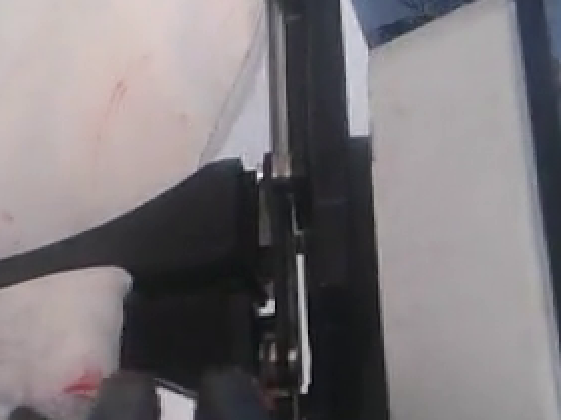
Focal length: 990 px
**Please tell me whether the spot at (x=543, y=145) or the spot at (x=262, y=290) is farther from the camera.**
the spot at (x=262, y=290)

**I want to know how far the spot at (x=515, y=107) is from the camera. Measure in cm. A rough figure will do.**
roughly 15 centimetres

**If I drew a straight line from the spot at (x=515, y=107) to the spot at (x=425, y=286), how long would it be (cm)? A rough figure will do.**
roughly 3 centimetres

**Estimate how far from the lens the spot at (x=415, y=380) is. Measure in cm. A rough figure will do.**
roughly 15 centimetres

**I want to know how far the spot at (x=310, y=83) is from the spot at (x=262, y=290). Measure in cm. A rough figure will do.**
roughly 5 centimetres

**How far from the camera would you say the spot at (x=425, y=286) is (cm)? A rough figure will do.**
roughly 16 centimetres

